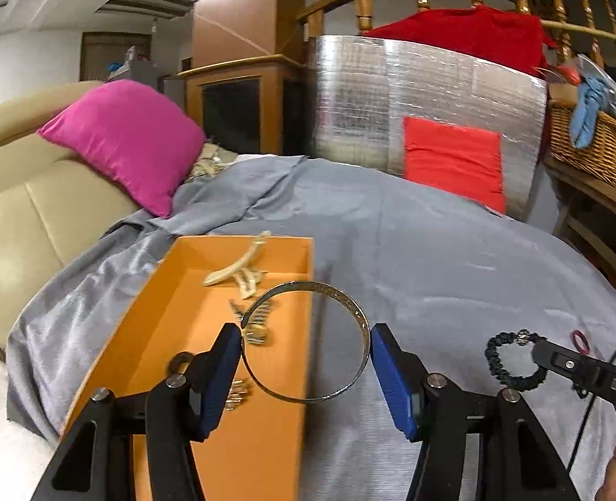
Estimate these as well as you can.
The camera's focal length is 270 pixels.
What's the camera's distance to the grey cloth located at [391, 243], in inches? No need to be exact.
In camera coordinates, the grey cloth located at [391, 243] has a depth of 20in.

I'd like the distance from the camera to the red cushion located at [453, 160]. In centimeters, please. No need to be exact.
The camera sees the red cushion located at [453, 160] at a depth of 83cm.

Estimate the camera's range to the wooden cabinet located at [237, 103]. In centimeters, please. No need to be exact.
In camera coordinates, the wooden cabinet located at [237, 103] has a depth of 90cm.

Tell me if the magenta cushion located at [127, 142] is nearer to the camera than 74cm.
yes

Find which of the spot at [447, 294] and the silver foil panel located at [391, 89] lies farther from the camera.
Comparing the spot at [447, 294] with the silver foil panel located at [391, 89], the object at greater depth is the silver foil panel located at [391, 89].

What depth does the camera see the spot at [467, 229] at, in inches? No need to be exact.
Looking through the camera, the spot at [467, 229] is about 23in away.

